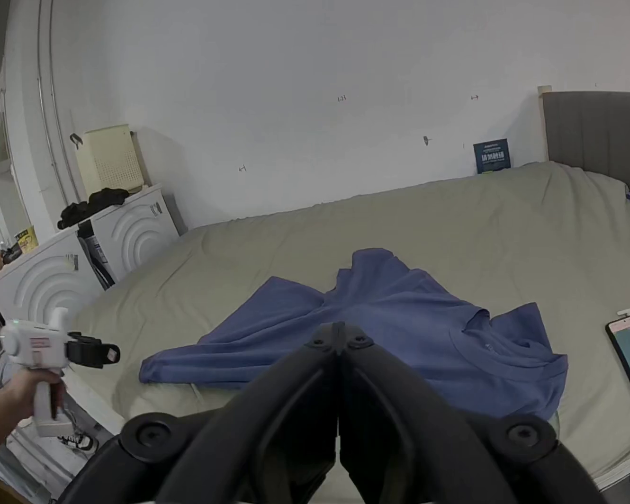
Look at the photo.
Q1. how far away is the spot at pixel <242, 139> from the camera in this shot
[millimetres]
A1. Maybe 1346 millimetres.

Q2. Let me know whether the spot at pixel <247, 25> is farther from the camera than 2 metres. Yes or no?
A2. No.

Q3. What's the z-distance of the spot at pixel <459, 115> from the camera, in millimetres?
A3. 984 millimetres or so.

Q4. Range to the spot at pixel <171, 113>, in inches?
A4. Around 54.9 inches.

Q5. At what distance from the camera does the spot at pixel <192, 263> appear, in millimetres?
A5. Looks like 1016 millimetres.

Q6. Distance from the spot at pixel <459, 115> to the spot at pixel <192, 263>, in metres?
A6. About 1.320 metres, straight-line.

